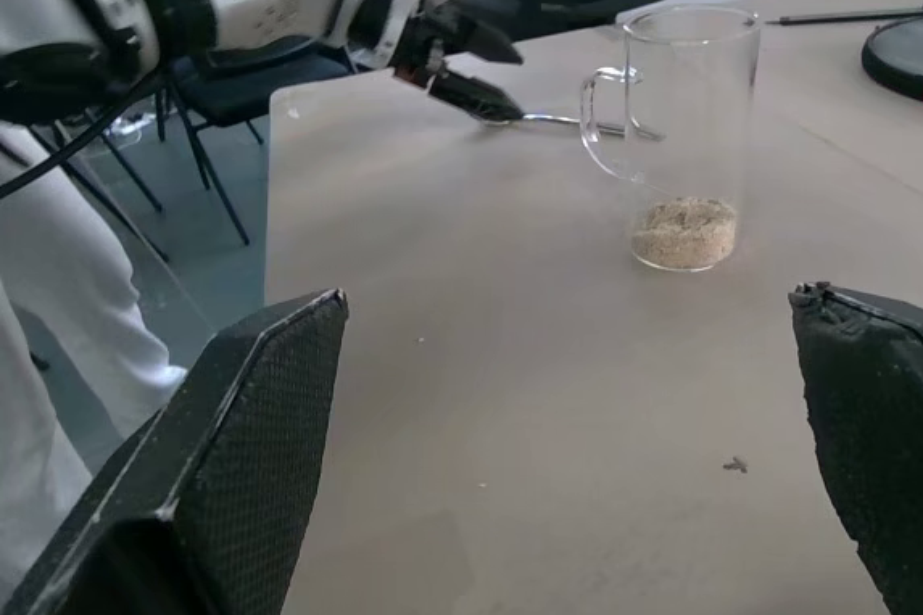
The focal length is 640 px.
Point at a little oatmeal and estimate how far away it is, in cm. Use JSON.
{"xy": [687, 231], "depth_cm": 32.7}
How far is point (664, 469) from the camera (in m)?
0.230
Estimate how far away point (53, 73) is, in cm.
30.2
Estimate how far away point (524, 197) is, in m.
0.410
